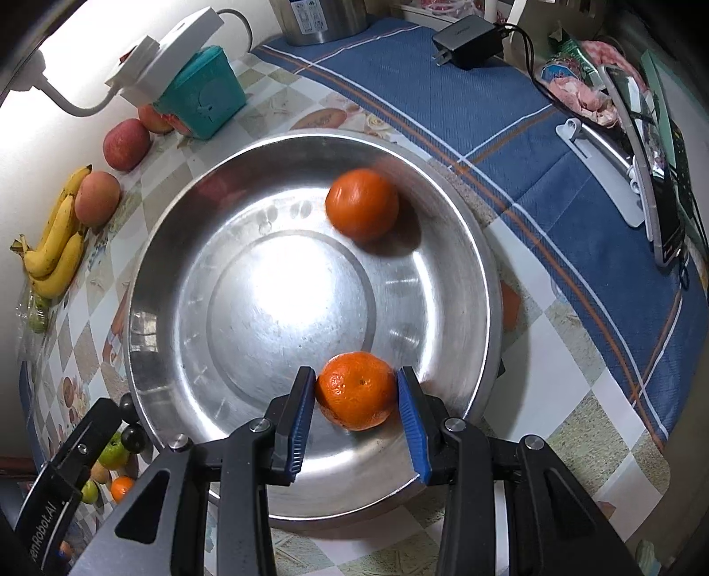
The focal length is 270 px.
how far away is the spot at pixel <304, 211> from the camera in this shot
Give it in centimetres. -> Depth: 17.0 centimetres.
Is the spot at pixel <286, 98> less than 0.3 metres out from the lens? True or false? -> true
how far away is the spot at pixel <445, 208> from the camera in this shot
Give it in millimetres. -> Depth: 125 millimetres.
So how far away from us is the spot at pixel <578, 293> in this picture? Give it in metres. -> About 0.127 metres from the camera.
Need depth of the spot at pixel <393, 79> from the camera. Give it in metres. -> Approximately 0.190 metres.
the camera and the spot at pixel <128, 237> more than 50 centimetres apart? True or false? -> false
